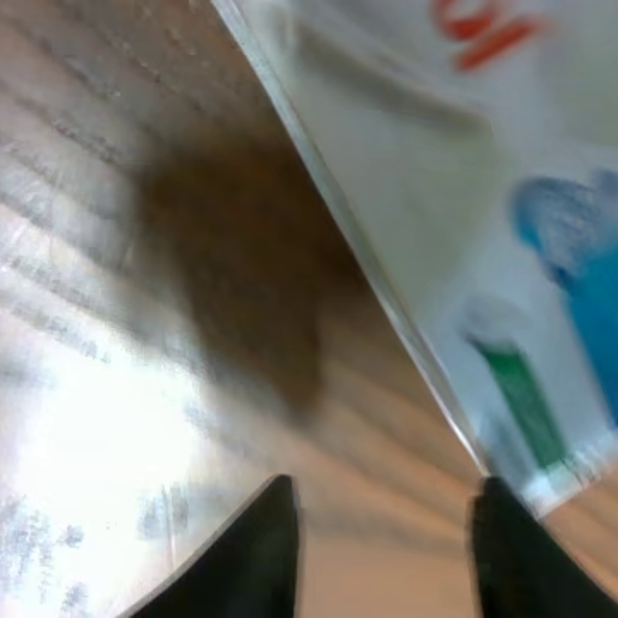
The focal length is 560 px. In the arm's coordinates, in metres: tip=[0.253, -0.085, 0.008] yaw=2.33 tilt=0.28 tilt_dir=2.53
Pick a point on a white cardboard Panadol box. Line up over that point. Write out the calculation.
White cardboard Panadol box: pixel (574, 199)
Where the gripper would land: (351, 428)
Error right in the picture ~ 0.028 m
Error up in the picture ~ 0.052 m
Picture right, in the arm's axes = (cos(yaw), sin(yaw)) = (cos(2.33), sin(2.33)) = (-0.688, 0.725)
Picture up, in the arm's axes = (-sin(yaw), cos(yaw)) = (-0.725, -0.688)
Move = error right * picture right + error up * picture up = 0.028 * (-0.688, 0.725) + 0.052 * (-0.725, -0.688) = (-0.057, -0.015) m
New position = tip + move = (0.253, -0.085) + (-0.057, -0.015) = (0.196, -0.100) m
Distance to move = sqrt((-0.057)**2 + (-0.015)**2) = 0.059 m
Lined up before the move (within 0.02 m)? 0.059 >= 0.02, so no
